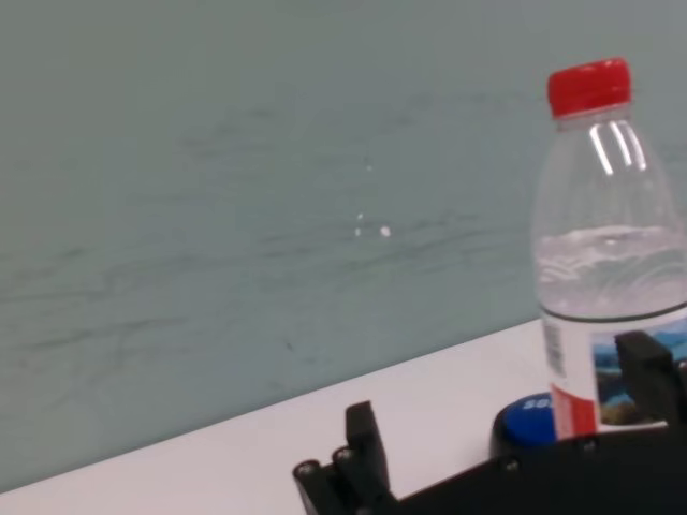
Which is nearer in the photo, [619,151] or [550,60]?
[619,151]

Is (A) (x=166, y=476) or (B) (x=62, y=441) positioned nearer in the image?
(A) (x=166, y=476)

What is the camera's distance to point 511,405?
0.395 m

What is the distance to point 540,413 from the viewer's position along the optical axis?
14.71 inches

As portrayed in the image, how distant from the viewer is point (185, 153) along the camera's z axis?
0.499 meters

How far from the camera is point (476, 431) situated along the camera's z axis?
450 mm

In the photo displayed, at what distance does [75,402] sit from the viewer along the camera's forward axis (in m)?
0.496

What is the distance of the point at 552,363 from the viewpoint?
29.1 cm

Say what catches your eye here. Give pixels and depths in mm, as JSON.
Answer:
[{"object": "bottle", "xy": [605, 268], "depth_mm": 259}]

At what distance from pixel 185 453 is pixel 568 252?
1.136ft

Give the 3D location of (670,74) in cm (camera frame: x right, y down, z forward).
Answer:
(32.8, -20.1, 67.1)

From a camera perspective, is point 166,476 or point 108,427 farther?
point 108,427

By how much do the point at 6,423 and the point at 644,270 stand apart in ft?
1.464

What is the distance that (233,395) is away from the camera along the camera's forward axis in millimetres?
543

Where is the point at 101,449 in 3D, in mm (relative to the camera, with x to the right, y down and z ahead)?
(-196, 141, 509)

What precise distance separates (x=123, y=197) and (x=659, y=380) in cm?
40.8

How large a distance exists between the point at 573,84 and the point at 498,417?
20.8 centimetres

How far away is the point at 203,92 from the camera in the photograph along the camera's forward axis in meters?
0.497
